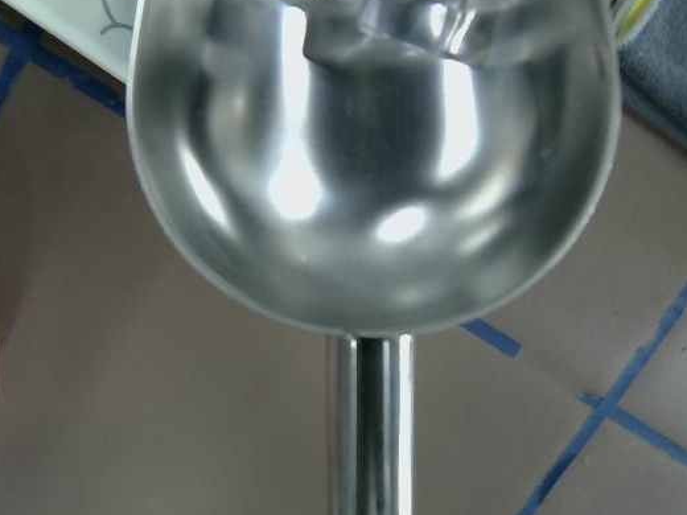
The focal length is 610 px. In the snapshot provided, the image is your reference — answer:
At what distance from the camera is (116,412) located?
34.3cm

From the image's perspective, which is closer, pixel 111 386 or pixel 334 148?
pixel 334 148

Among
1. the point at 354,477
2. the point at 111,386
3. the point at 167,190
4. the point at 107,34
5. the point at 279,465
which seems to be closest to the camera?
the point at 354,477

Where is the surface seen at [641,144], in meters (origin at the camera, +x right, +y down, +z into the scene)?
(0.173, -0.066, 0.366)

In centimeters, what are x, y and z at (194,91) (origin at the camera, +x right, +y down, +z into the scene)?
(-3.4, -3.8, 13.8)

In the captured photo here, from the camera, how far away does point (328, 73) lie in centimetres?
14.3

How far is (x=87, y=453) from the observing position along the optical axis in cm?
34.4

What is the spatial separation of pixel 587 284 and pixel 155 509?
293mm

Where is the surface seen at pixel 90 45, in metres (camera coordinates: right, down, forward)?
(-0.125, -0.105, 0.298)

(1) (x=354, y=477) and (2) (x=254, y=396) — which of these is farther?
(2) (x=254, y=396)

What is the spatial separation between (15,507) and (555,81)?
362mm

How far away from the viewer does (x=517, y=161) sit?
0.144 m

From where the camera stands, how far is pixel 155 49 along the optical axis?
0.138 m

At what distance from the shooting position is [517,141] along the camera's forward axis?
0.145 meters

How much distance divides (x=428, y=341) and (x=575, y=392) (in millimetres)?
104

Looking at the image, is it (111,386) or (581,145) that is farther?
(111,386)

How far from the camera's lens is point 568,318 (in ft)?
1.245

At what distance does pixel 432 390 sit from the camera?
373 millimetres

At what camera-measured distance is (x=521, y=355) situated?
379mm

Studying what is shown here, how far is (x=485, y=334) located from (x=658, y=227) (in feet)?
0.402

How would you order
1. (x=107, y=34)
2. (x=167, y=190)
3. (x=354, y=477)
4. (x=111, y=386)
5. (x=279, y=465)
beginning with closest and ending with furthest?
(x=354, y=477), (x=167, y=190), (x=107, y=34), (x=111, y=386), (x=279, y=465)

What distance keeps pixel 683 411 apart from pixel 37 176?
41.7 centimetres

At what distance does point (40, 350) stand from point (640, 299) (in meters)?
0.355
